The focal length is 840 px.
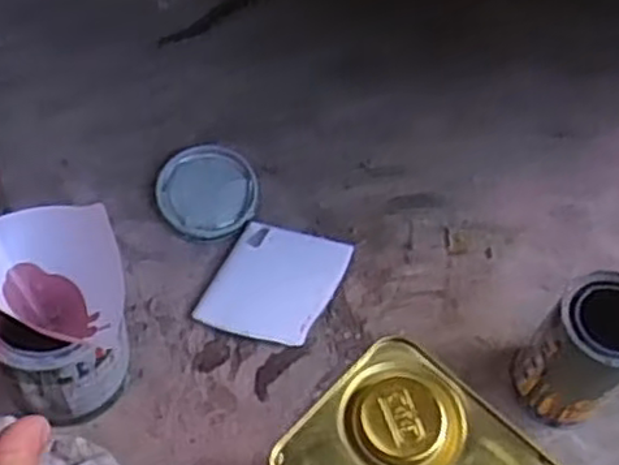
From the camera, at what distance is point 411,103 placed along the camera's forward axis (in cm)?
81.3

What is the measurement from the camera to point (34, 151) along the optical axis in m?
0.772

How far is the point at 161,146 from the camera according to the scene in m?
0.777

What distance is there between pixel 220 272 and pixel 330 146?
16.0cm

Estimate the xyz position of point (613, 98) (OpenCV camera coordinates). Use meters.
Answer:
(0.288, -0.129, 0.842)

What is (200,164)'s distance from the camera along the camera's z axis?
2.497 feet

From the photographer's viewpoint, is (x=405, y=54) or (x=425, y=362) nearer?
(x=425, y=362)

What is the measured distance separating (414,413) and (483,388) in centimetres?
28.7

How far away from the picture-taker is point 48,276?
59.3 centimetres

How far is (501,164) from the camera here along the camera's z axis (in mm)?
803

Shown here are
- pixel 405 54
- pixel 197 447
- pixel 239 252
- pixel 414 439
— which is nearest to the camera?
pixel 414 439

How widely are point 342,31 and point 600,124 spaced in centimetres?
26.0

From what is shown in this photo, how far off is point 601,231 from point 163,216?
15.30 inches

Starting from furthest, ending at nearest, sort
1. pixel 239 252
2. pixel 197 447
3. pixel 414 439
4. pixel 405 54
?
pixel 405 54
pixel 239 252
pixel 197 447
pixel 414 439

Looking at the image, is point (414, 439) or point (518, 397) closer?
point (414, 439)

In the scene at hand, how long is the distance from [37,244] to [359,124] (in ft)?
1.123

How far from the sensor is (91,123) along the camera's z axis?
0.790 metres

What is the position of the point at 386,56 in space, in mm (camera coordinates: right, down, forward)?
(75, -173, 840)

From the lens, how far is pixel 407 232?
2.491 feet

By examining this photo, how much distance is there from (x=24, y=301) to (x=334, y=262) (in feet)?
0.880

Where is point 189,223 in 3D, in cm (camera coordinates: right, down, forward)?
(-10.7, -0.8, 74.2)

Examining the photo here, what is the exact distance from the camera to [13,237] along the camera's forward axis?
0.577m
